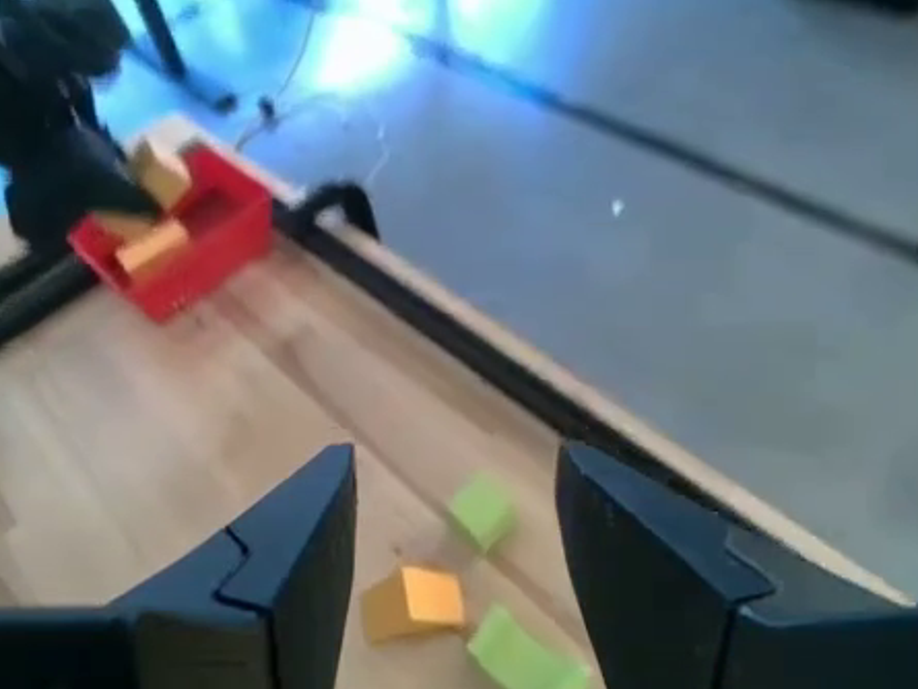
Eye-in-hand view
Input: What gripper opening do I need for the light green block seen at <481, 508>, in cm? Leave out the unit.
Output: 3.6
Input: What is the Euclidean distance between the light green block seen at <481, 508> and the red tray seen at <230, 242>, in cm? Leave out the unit.
Output: 32.1
